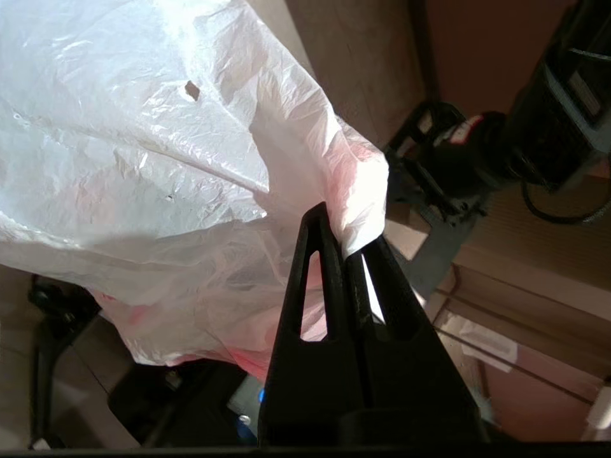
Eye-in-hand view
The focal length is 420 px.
[request] the depth at the spot at (443, 227)?
1: 714 millimeters
2: 493 millimeters
[reply] 2
[request] the depth at the spot at (544, 80)?
1: 557 millimeters
2: 336 millimeters
3: 924 millimeters
4: 202 millimeters
[reply] 2
[request] the depth at the spot at (423, 182)?
1: 287 millimeters
2: 104 millimeters
3: 173 millimeters
4: 478 millimeters
[reply] 4
[request] the depth at the spot at (485, 170)?
1: 172 millimeters
2: 417 millimeters
3: 268 millimeters
[reply] 2
[request] the depth at the spot at (119, 366)?
1: 520 millimeters
2: 280 millimeters
[reply] 1
[request] the depth at the spot at (427, 208)?
1: 328 millimeters
2: 726 millimeters
3: 488 millimeters
[reply] 3
